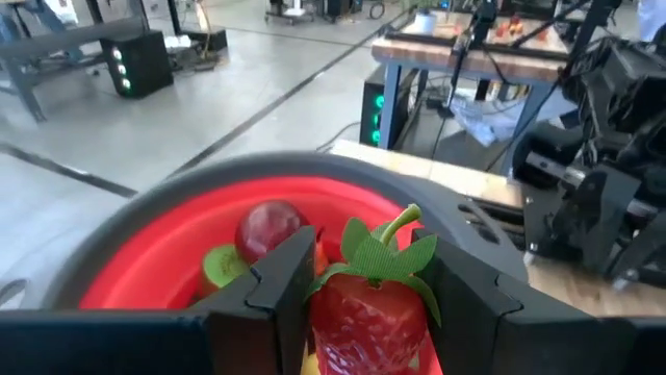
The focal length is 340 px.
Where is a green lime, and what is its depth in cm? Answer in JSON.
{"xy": [221, 265], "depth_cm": 19.3}
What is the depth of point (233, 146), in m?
2.260
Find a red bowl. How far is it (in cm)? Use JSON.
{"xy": [157, 261], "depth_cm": 18.8}
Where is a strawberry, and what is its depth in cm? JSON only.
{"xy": [366, 306], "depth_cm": 8.3}
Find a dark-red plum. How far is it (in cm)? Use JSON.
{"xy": [272, 229], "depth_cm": 19.2}
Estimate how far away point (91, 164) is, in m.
2.029
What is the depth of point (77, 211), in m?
1.686
